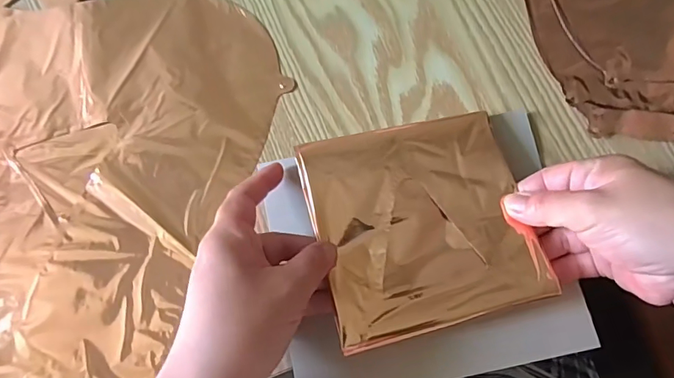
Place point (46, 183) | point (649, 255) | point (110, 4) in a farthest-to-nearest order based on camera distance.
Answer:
point (110, 4), point (46, 183), point (649, 255)

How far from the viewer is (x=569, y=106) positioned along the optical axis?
0.34 m

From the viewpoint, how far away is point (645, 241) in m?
0.23

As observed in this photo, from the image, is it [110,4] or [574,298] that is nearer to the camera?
[574,298]

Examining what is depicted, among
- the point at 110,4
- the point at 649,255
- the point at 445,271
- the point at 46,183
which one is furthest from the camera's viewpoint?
the point at 110,4

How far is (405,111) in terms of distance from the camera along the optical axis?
34.8 centimetres

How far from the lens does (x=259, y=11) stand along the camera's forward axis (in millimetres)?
374

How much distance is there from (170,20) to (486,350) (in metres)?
0.34

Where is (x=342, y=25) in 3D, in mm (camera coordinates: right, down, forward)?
(4, -127, 369)

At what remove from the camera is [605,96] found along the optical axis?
34.0cm

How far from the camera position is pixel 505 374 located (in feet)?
1.33

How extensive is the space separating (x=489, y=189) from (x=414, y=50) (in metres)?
0.12

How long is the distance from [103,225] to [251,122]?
0.13 meters

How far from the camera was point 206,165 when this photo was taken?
340mm

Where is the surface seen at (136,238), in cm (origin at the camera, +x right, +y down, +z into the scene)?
(-13.9, 3.4, 33.1)

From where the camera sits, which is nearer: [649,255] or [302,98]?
[649,255]

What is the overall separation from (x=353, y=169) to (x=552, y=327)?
0.17 m

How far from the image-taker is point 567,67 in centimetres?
35.1

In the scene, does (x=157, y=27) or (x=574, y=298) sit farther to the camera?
(x=157, y=27)

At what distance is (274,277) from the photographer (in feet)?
0.82

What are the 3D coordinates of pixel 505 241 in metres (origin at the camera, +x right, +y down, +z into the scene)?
(0.106, 0.033, 0.299)

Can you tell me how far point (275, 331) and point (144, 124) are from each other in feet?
0.64

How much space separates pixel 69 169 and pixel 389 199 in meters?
0.23
